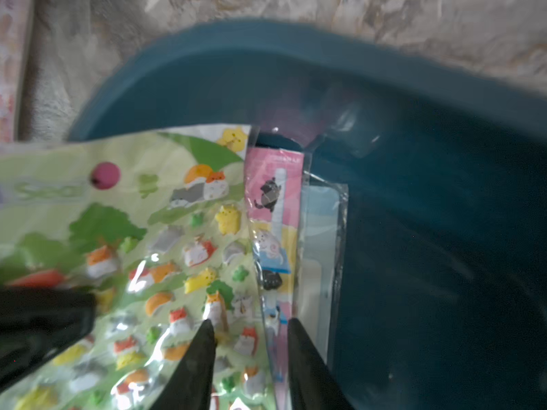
Q: From the camera, how far is the spot at pixel (365, 387)?
[a] 0.103 m
[b] 0.210 m
A: [a] 0.103 m
Q: the spot at pixel (189, 358) vs the spot at pixel (184, 24), which is further away
[a] the spot at pixel (184, 24)
[b] the spot at pixel (189, 358)
A: [a] the spot at pixel (184, 24)
Q: What depth does the camera see the spot at pixel (412, 320) at?
[a] 0.099 m
[b] 0.238 m
[c] 0.154 m
[d] 0.064 m
A: [a] 0.099 m
